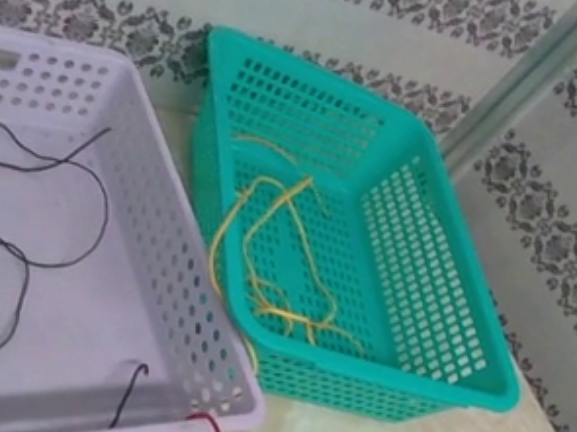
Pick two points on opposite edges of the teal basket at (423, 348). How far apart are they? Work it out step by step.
Real span ≈ 35.7 cm
Opposite edges: (271, 48), (400, 419)
Span in the image = √((400 − 271)² + (419 − 48)²) = 393 px
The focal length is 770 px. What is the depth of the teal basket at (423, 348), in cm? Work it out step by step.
Depth = focal length × real span ÷ span in the image = 770 × 35.7 ÷ 393 = 69.9 cm
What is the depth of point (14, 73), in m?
0.603
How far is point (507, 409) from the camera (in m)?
0.578
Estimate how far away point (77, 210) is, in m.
0.616
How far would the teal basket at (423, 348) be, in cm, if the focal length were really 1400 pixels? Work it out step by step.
Depth = focal length × real span ÷ span in the image = 1400 × 35.7 ÷ 393 = 127.2 cm
